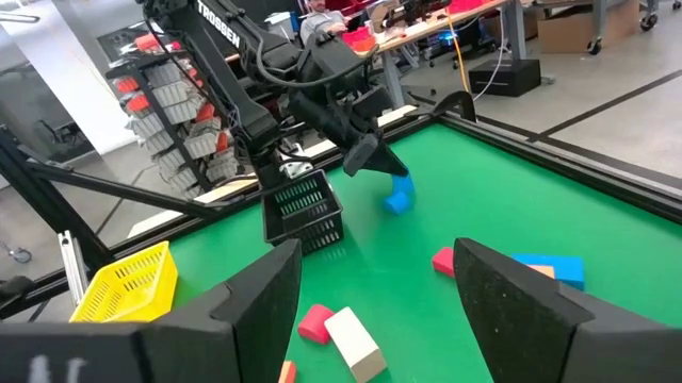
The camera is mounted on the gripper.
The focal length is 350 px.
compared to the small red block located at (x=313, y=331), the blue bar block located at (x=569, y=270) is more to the right in this shot.
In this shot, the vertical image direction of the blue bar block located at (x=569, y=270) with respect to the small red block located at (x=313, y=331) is up.
